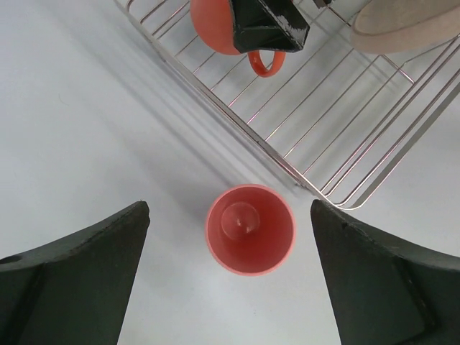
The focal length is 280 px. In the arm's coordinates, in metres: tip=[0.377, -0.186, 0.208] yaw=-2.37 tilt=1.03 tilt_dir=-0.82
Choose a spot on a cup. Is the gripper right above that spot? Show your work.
Cup: at (249, 222)
Where the gripper would land: (226, 212)
Gap right in the picture ≈ 0.028 m
Gap up in the picture ≈ -0.012 m
Picture right, in the arm's axes = (cos(yaw), sin(yaw)) = (cos(-2.37), sin(-2.37)) = (-0.717, -0.697)
Picture up, in the arm's axes = (-sin(yaw), cos(yaw)) = (0.697, -0.717)
Move = gap right × picture right + gap up × picture up = 0.028 × (-0.717, -0.697) + (-0.012) × (0.697, -0.717) = (-0.028, -0.011) m
Goal = tip + move = (0.377, -0.186) + (-0.028, -0.011) = (0.349, -0.197) m
Length of the move = √((-0.028)² + (-0.011)²) = 0.030 m
Lined up (within 0.02 m)? 0.030 ≥ 0.02, so no
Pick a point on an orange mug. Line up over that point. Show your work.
Orange mug: at (211, 14)
Where the gripper would land: (226, 212)
Gap right in the picture ≈ -0.014 m
Gap up in the picture ≈ 0.176 m
Picture right, in the arm's axes = (cos(yaw), sin(yaw)) = (cos(-2.37), sin(-2.37)) = (-0.717, -0.697)
Picture up, in the arm's axes = (-sin(yaw), cos(yaw)) = (0.697, -0.717)
Move = gap right × picture right + gap up × picture up = -0.014 × (-0.717, -0.697) + 0.176 × (0.697, -0.717) = (0.133, -0.116) m
Goal = tip + move = (0.377, -0.186) + (0.133, -0.116) = (0.510, -0.302) m
Length of the move = √(0.133² + (-0.116)²) = 0.176 m
Already lined up (within 0.02 m)? 0.176 ≥ 0.02, so no
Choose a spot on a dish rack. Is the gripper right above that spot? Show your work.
Dish rack: at (342, 113)
Where the gripper would land: (226, 212)
Gap right in the picture ≈ 0.151 m
Gap up in the picture ≈ 0.127 m
Picture right, in the arm's axes = (cos(yaw), sin(yaw)) = (cos(-2.37), sin(-2.37)) = (-0.717, -0.697)
Picture up, in the arm's axes = (-sin(yaw), cos(yaw)) = (0.697, -0.717)
Move = gap right × picture right + gap up × picture up = 0.151 × (-0.717, -0.697) + 0.127 × (0.697, -0.717) = (-0.020, -0.196) m
Goal = tip + move = (0.377, -0.186) + (-0.020, -0.196) = (0.357, -0.382) m
Length of the move = √((-0.020)² + (-0.196)²) = 0.197 m
Lined up (within 0.02 m)? 0.197 ≥ 0.02, so no
